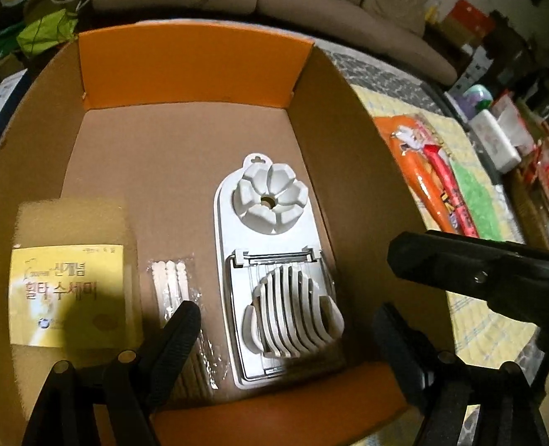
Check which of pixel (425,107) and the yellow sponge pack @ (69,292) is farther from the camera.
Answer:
Pixel (425,107).
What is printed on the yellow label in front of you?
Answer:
The yellow label has Korean writing on it.
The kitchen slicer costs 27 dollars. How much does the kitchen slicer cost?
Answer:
The kitchen slicer costs 27 dollars.
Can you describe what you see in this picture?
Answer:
Black gripper parts are in front of an open cardboard box containing a white slicer-like kitchen tool, a small package with a yellow label and some thin white sticks in clear plastic, with colourful packets on a cloth outside.
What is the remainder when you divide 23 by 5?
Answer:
The remainder is 3
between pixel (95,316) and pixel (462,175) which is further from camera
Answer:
Pixel (462,175).
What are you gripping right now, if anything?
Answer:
Nothing visible
